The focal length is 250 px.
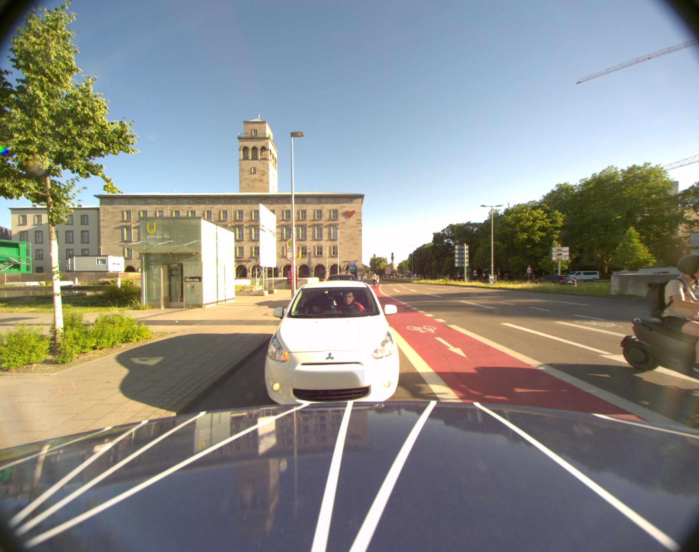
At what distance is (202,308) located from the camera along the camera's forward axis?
37.3ft

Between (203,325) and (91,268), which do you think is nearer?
(203,325)

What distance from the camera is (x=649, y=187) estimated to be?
51367 mm

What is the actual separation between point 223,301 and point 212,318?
4.25 m

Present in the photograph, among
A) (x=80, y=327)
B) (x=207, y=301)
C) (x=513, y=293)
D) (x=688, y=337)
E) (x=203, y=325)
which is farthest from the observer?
(x=513, y=293)

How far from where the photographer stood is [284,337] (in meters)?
3.17

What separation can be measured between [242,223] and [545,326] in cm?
5838

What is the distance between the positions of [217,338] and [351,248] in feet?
166

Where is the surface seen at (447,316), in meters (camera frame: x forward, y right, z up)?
(9.63, 3.78, -1.46)

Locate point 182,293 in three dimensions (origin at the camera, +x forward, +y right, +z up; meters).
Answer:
(11.29, -7.74, -0.68)

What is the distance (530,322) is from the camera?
7923mm

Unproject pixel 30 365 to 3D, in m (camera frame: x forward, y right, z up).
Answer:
(4.00, -5.23, -1.42)

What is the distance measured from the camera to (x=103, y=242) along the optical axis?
180 feet

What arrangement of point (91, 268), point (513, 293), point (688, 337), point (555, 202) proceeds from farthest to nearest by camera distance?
point (555, 202) > point (91, 268) > point (513, 293) > point (688, 337)

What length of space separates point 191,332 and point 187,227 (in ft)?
20.9

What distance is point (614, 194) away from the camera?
5321 centimetres

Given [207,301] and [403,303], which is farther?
[403,303]

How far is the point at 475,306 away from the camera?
1181 cm

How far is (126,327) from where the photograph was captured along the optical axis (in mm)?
5861

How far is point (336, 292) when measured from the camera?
427 centimetres

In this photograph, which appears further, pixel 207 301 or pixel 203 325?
pixel 207 301

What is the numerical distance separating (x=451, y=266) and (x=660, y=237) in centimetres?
4025

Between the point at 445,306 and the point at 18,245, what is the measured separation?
76.9 m
